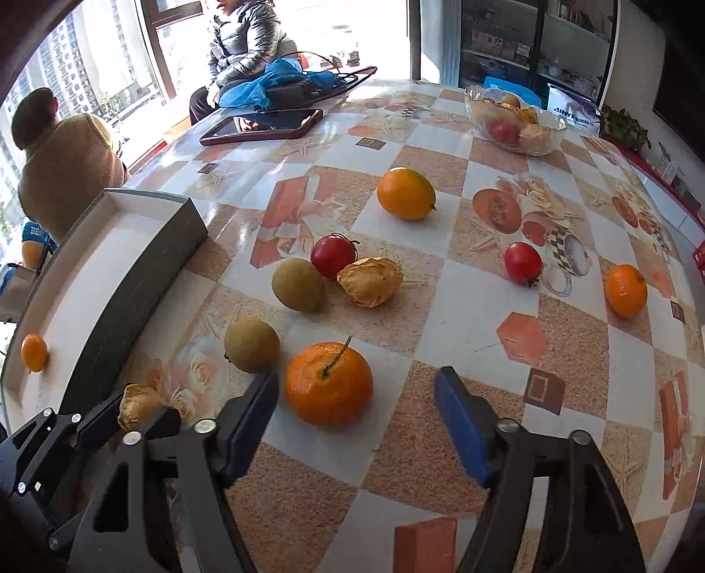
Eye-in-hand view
Prompt: Can you tell me if the stemmed mandarin is too wide for a gripper that opens to 3.1 inches? True or false?
Response: False.

Prompt: Please state how far the stemmed mandarin at 328,384 has to travel left/right, up/down and forward/back, in directions relative to the camera, to get to the brown fruit at 252,344. Use inches.
Response: 1.4 inches to the left, 0.4 inches up, 0.8 inches forward.

